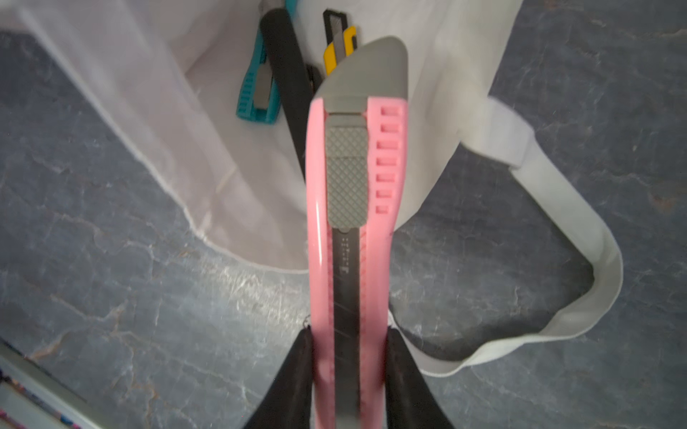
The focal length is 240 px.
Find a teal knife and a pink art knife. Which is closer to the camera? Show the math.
Teal knife: at (256, 96), depth ≈ 20.8 cm
Pink art knife: at (353, 186), depth ≈ 7.5 cm
Comparison: 7.5 < 20.8
Closer to the camera: pink art knife
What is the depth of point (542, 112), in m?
0.20
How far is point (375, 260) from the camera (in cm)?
7.9
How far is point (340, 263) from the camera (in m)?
0.08
